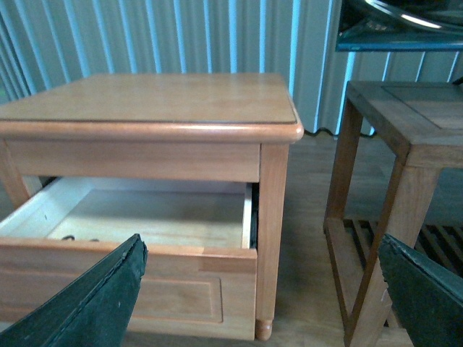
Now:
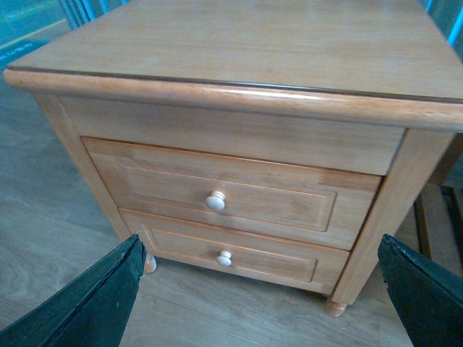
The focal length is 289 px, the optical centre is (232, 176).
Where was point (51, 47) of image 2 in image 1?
[3, 107]
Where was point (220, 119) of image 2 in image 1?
[137, 149]
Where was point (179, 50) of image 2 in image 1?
[108, 106]
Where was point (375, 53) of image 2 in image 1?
[242, 104]
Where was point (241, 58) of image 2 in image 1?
[152, 109]
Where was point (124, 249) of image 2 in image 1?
on the gripper
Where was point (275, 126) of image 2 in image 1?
[177, 151]
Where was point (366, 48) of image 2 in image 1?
[238, 102]
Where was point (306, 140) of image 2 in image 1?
[199, 159]
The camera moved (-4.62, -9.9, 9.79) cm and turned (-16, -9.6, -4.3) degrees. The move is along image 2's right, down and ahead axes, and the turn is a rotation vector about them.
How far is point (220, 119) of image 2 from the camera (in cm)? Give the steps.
Match in image 1: (137, 149)
Lens distortion: small
Corrected for the turn = (137, 149) rotated by (16, 9.6, 4.3) degrees = (189, 60)
Disparity in y = 60 − 119 = -59 px
Pixels from centre = 60 − 176 = -116 px
Depth = (focal length × move down − pixels from centre × move ahead) ÷ disparity = (289 × (-9.9) − (-116) × 9.79) ÷ (-59) = (-2861.1 − (-1135.64)) ÷ (-59) = -1725.46 ÷ (-59) = 29.2 cm
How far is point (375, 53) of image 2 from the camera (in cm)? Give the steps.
Match in image 1: (242, 104)
Lens distortion: small
Corrected for the turn = (242, 104) rotated by (16, 9.6, 4.3) degrees = (305, 9)
Disparity in x = 305 − 375 = -70 px
Pixels from centre = 305 − 232 = 73 px
Depth = (focal length × move right − pixels from centre × move ahead) ÷ disparity = (289 × (-4.62) − 73 × 9.79) ÷ (-70) = (-1335.18 − 714.67) ÷ (-70) = -2049.85 ÷ (-70) = 29.3 cm
